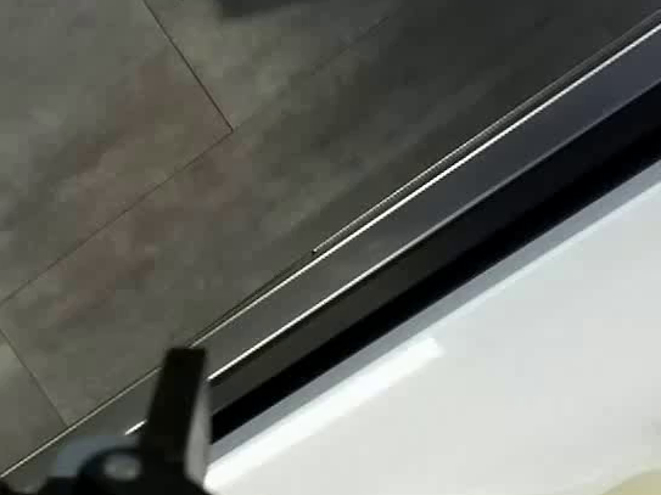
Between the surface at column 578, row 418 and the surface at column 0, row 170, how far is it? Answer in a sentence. I get 1089mm.
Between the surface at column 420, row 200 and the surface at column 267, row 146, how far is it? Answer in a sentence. I get 844mm.
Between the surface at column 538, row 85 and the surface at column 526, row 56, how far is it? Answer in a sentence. I get 39mm.
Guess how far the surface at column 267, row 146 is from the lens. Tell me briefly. 1179mm.
